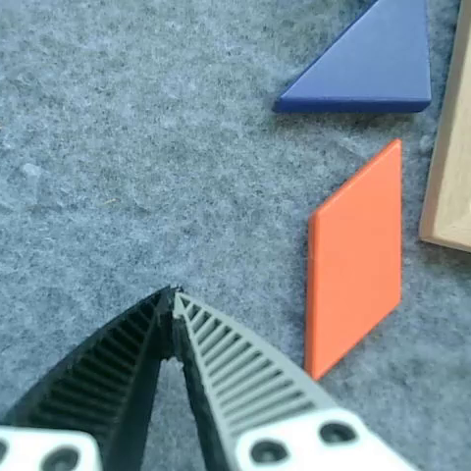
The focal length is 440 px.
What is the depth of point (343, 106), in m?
0.13
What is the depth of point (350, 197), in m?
0.13
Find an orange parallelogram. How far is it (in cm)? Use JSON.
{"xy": [355, 260], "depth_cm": 12.7}
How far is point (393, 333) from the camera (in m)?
0.13
